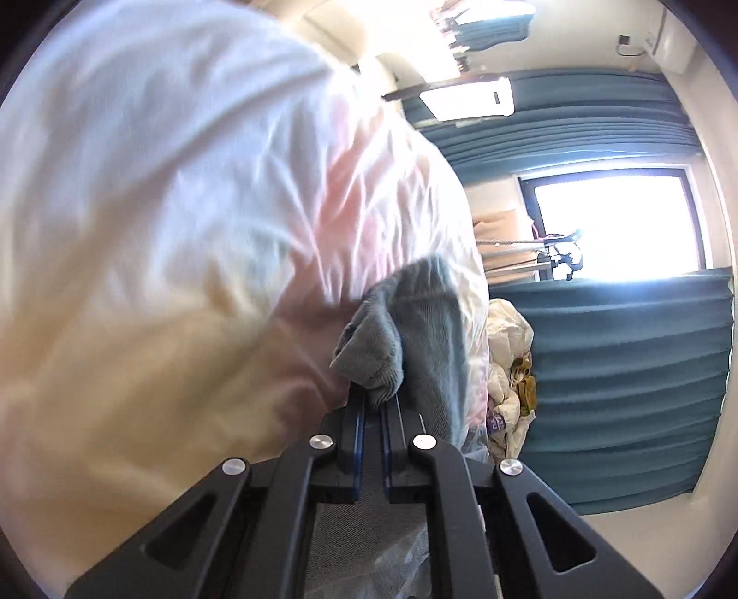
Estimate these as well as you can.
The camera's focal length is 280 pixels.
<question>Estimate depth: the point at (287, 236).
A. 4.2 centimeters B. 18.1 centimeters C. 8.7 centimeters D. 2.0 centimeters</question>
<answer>B</answer>
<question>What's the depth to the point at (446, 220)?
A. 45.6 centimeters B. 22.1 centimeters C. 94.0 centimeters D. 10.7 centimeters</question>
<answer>A</answer>
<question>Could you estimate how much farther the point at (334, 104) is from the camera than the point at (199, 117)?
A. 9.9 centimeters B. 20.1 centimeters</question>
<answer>A</answer>
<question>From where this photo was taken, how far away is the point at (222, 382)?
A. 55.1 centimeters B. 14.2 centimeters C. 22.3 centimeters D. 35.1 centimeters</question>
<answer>B</answer>
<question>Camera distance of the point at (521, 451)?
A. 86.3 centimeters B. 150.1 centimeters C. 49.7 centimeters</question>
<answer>B</answer>
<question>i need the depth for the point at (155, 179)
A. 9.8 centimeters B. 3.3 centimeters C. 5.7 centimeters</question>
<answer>A</answer>
